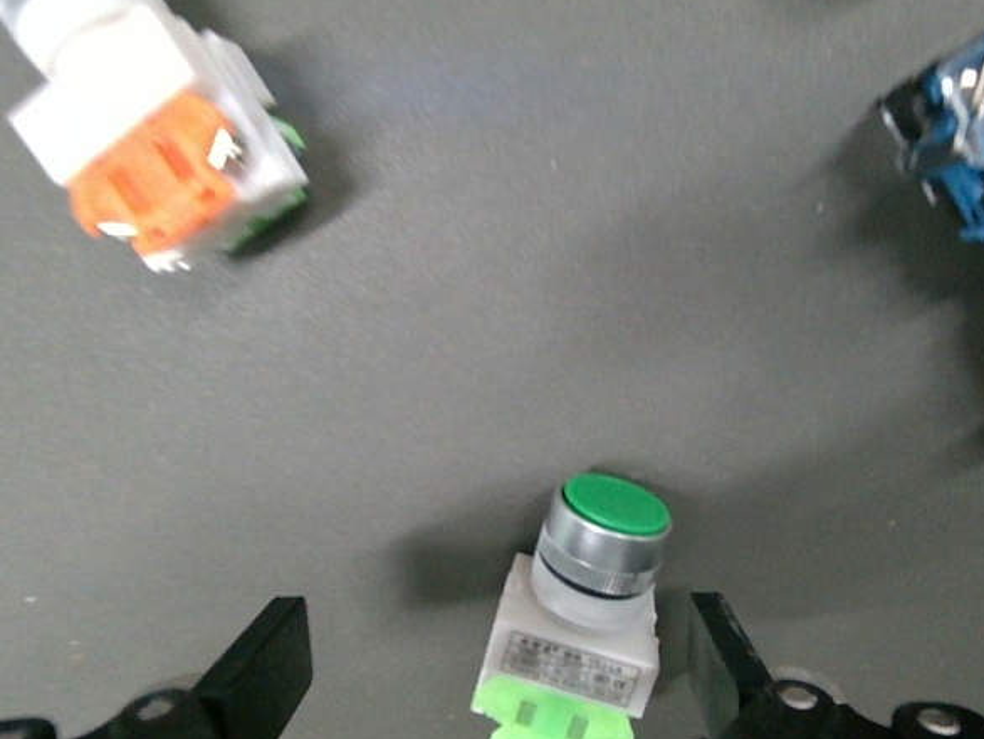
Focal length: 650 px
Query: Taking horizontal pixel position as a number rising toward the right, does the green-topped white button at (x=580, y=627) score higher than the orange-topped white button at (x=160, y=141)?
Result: yes
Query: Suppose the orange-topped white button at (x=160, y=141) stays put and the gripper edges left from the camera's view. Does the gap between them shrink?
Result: yes
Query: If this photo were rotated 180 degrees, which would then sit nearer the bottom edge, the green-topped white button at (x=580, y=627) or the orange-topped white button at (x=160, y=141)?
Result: the orange-topped white button
